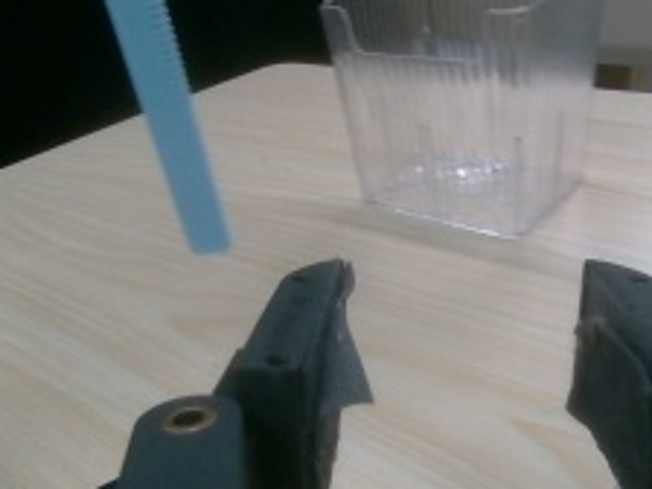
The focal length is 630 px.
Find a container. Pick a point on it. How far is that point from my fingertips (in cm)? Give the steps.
Where the fingertips would meet: pixel (455, 316), depth ~ 11.2 cm
Container: pixel (414, 30), depth ~ 34.4 cm
Ahead = object depth - fingertip depth = 34.4 - 11.2 = 23.2 cm
Right of the fingertips ~ -0.4 cm
Down from the fingertips ~ -13.9 cm
Total distance = sqrt(ahead**2 + right**2 + down**2) = sqrt(23.2**2 + (-0.4)**2 + (-13.9)**2) = 27.0 cm
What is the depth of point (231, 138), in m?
0.46
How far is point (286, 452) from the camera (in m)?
0.07
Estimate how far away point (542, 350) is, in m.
0.23
